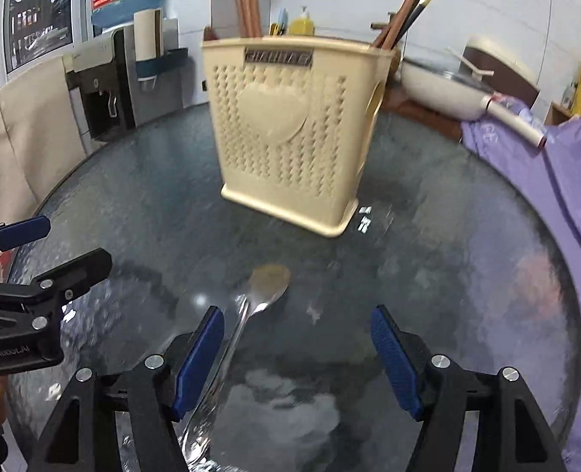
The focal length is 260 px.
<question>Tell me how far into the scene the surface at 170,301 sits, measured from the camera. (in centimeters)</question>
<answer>17.7cm, roughly.</answer>
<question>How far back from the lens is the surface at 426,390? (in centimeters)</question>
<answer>Depth: 6.1cm.</answer>
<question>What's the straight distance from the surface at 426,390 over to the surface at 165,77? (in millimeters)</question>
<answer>Best guess: 1020mm.</answer>
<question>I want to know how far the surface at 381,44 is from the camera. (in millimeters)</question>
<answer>Close to 149mm.</answer>
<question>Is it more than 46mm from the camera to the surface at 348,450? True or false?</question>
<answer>true</answer>
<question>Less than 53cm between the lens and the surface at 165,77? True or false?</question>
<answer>false</answer>
